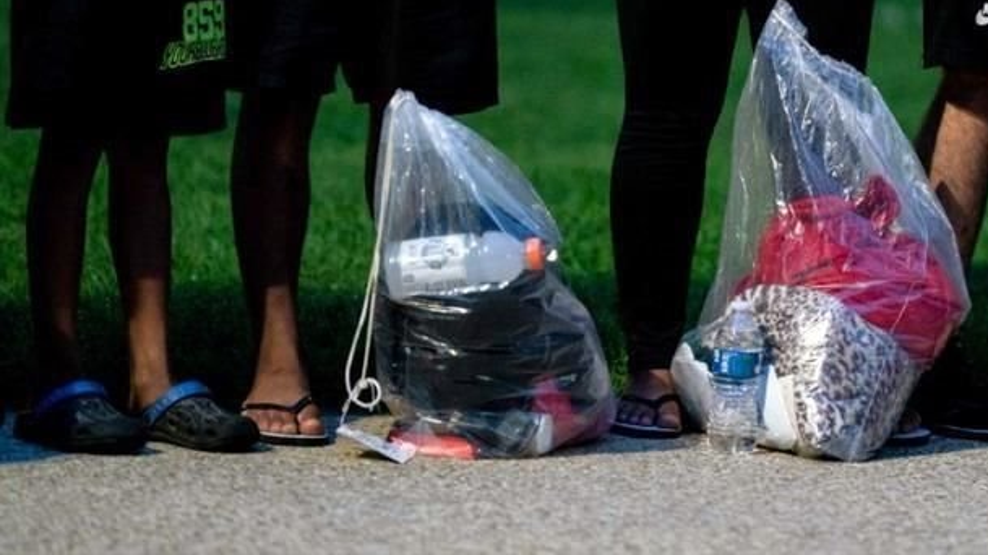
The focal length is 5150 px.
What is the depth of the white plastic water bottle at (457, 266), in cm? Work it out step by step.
Edge pixels: (380, 274), (556, 255)
Physical size ≈ 32.9 cm
Size in the image = √((556 - 380)² + (274 - 255)²) = 177 px
Distance = focal length · physical size / size in the image = 5150 · 32.9 / 177 = 957.3 cm
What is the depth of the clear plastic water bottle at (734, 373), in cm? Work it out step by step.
Edge pixels: (741, 295), (731, 452)
Physical size ≈ 29.7 cm
Size in the image = √((741 - 731)² + (452 - 295)²) = 157 px
Distance = focal length · physical size / size in the image = 5150 · 29.7 / 157 = 974.2 cm
